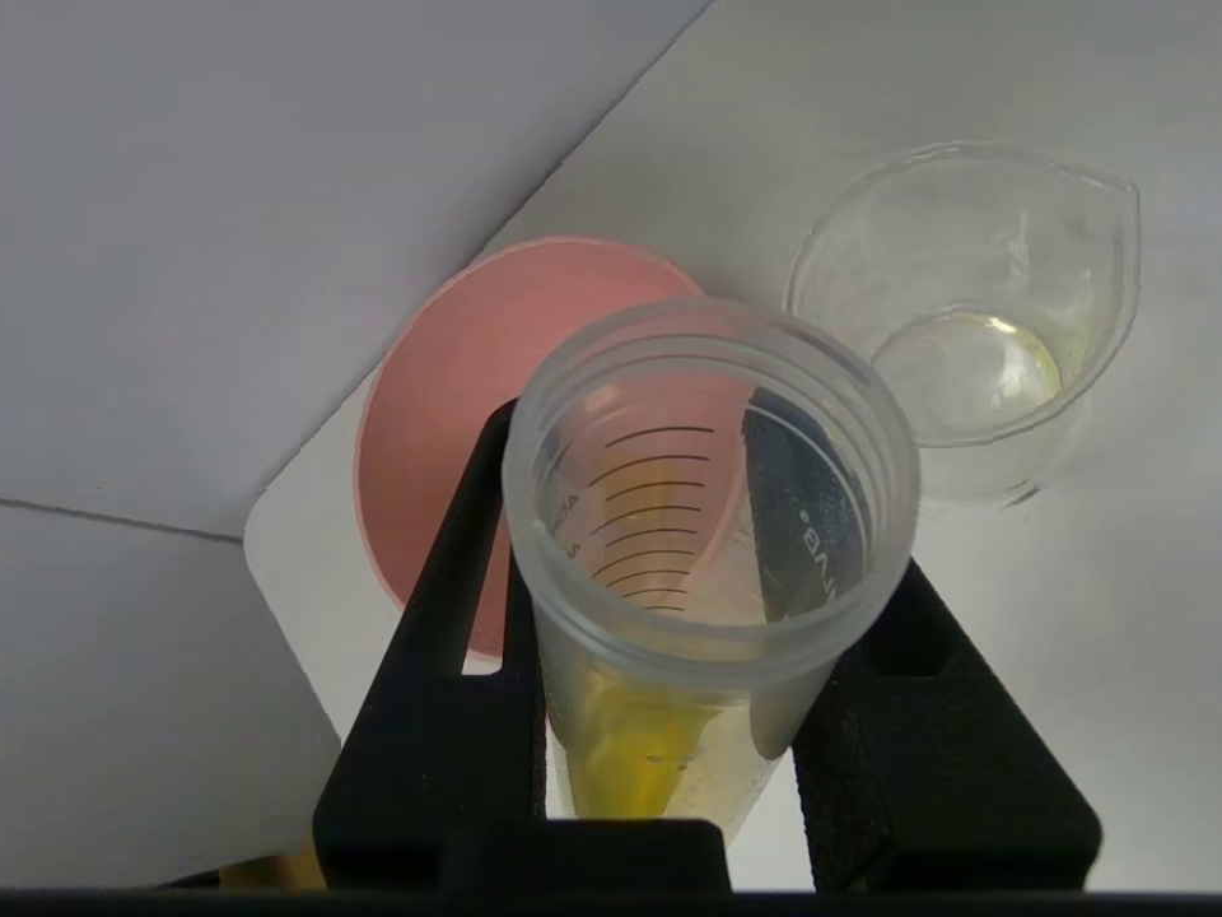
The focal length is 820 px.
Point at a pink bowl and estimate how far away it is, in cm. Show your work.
Position in the image: (554, 282)
Endpoints: (358, 512), (616, 243)
Span in the image = √((616 - 358)² + (512 - 243)²) = 373 px
Physical span ≈ 13.5 cm
Distance from the camera = focal length · physical span / span in the image = 820 · 13.5 / 373 = 29.7 cm
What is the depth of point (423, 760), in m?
0.07
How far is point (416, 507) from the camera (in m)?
0.32
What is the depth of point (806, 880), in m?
0.29
